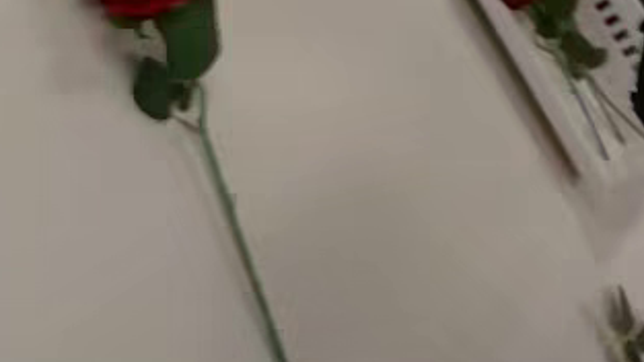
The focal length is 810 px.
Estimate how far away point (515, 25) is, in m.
0.954
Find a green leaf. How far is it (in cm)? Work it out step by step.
Pixel: (192, 38)
Endpoints: (184, 4), (203, 71)
Size in the image = √((203 - 184)² + (71 - 4)²) = 70 px
Real size ≈ 4.6 cm
Distance from the camera = focal length · real size / size in the image = 810 · 4.6 / 70 = 53.2 cm
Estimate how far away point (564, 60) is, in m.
1.038
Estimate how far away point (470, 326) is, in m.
0.688
